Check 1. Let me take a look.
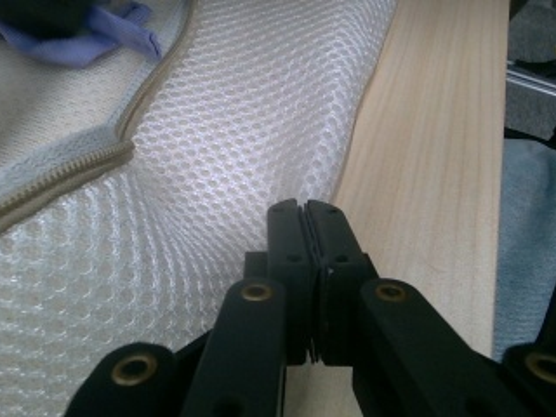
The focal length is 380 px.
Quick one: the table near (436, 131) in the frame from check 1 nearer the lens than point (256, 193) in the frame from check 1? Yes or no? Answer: No.
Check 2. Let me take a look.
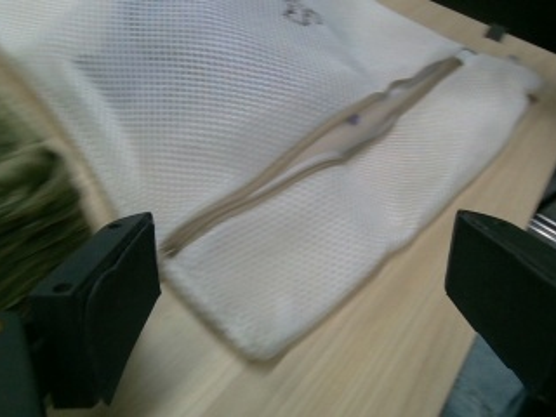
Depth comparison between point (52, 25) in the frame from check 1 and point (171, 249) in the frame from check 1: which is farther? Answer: Point (52, 25) in the frame from check 1.
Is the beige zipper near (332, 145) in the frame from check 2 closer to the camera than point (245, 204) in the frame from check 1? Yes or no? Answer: No.
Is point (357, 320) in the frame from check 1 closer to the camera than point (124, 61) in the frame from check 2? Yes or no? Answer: Yes.
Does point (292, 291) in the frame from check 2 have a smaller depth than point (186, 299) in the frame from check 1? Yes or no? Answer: No.
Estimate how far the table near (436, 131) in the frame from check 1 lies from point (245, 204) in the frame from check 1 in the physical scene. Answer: 9 cm.
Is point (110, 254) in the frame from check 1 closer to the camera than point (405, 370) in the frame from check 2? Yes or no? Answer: Yes.
